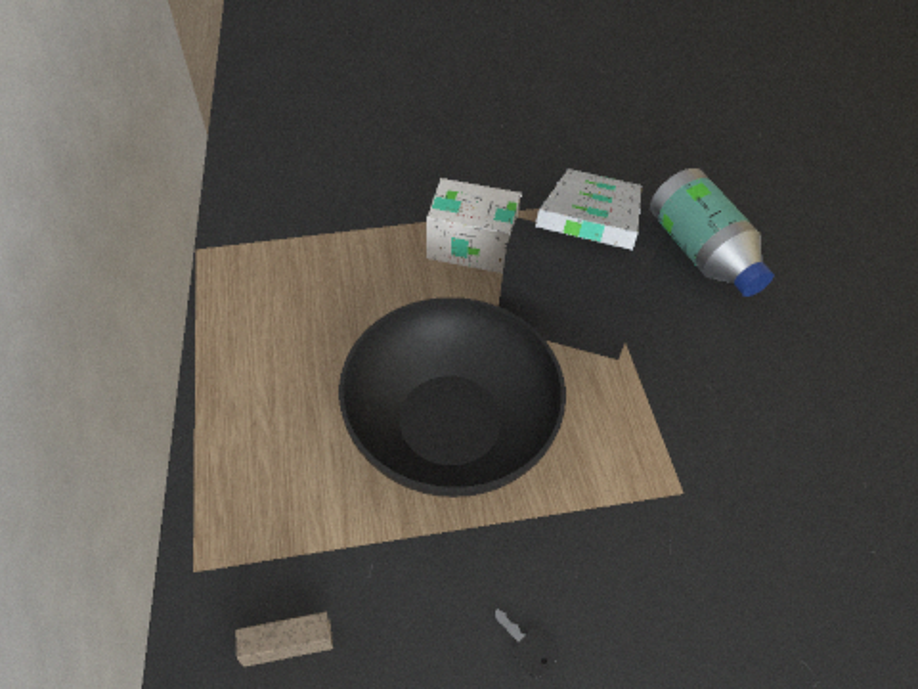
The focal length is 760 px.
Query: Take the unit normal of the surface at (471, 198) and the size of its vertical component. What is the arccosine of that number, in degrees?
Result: 0°.
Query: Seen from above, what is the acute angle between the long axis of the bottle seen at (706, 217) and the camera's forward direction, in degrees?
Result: 28°.
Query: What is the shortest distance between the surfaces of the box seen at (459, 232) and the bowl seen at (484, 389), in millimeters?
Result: 79 mm.
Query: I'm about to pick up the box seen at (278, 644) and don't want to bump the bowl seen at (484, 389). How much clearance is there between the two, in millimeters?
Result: 98 mm.
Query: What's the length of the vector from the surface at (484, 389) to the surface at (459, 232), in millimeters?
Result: 146 mm.
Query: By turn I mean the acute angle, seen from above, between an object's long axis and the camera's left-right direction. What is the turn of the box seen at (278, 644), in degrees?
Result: 12°.
